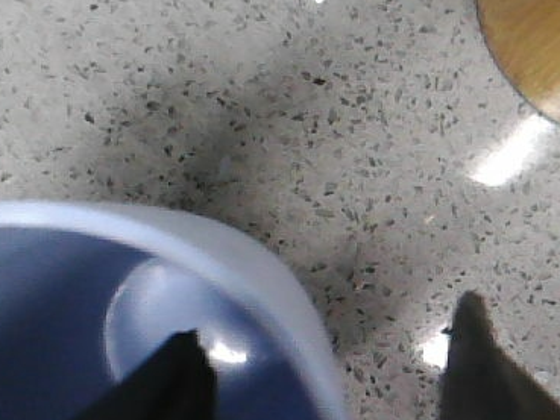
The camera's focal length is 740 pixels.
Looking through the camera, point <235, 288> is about 10 centimetres away.
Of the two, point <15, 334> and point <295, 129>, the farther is point <295, 129>.
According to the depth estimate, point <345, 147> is 20 centimetres from the camera.
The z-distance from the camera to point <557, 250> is 19 centimetres.
